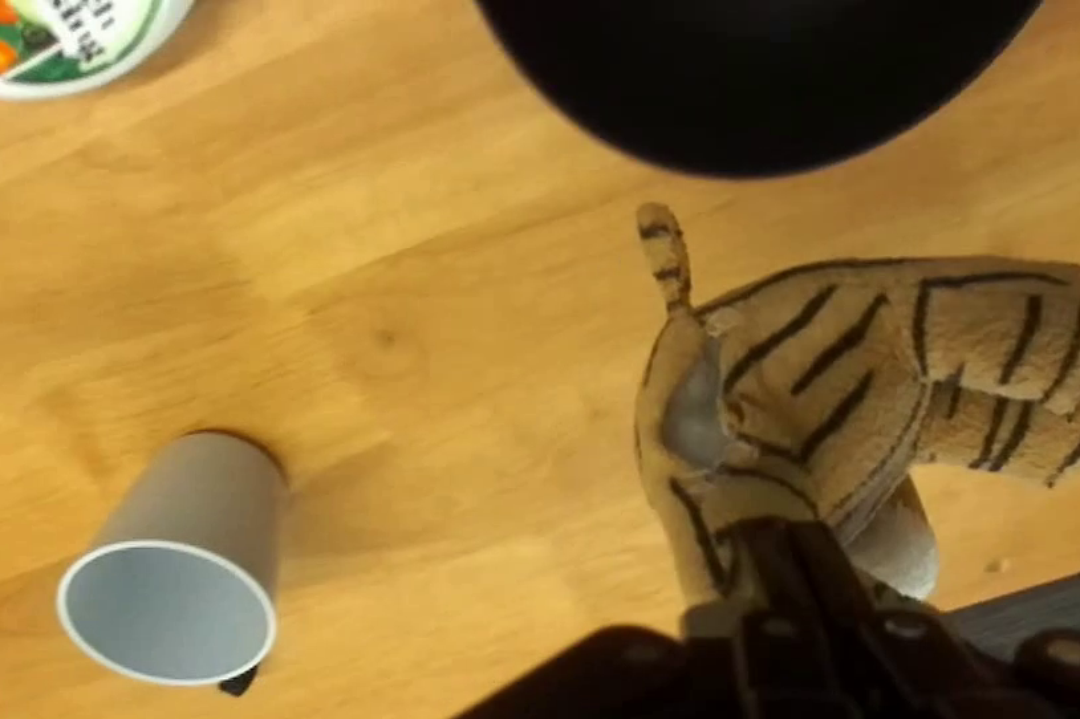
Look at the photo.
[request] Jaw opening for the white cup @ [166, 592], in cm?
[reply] 10.2 centimetres
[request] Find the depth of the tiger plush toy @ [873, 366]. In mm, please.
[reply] 186 millimetres
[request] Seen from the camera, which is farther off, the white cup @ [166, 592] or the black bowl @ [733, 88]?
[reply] the white cup
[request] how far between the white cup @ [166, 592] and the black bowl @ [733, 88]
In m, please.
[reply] 0.296 metres
